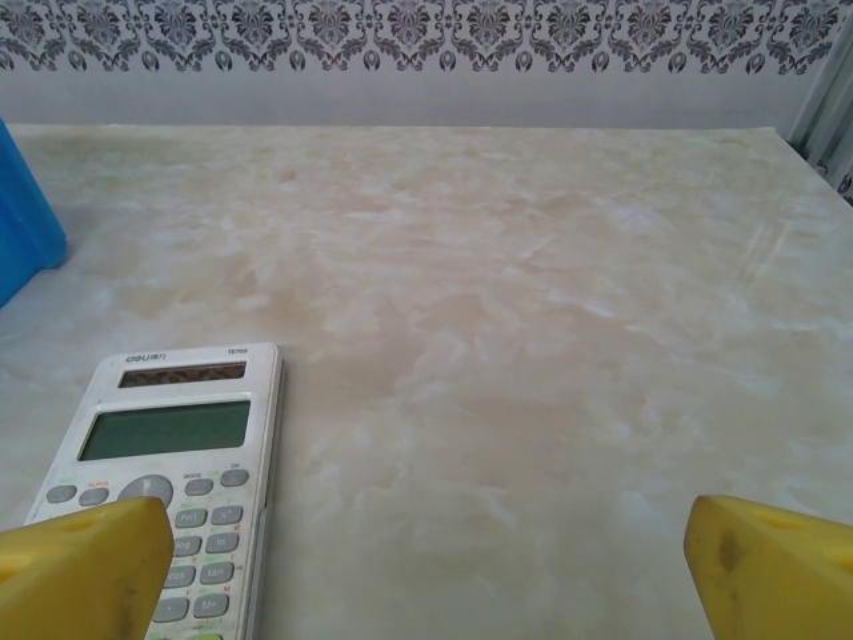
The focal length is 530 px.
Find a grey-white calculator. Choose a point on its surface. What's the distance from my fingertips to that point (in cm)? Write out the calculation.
Where the fingertips would meet: at (430, 523), depth ≈ 9.3 cm
Grey-white calculator: at (176, 427), depth ≈ 19.8 cm
Ahead = object depth - fingertip depth = 19.8 - 9.3 = 10.5 cm
Right of the fingertips ≈ -9.5 cm
Down from the fingertips ≈ 0.3 cm
Straight-line distance = √(ahead² + right² + down²) = √(10.5² + (-9.5)² + 0.3²) = 14.2 cm
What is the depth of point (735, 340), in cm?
24.8
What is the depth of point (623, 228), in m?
0.32
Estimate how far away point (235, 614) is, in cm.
15.0
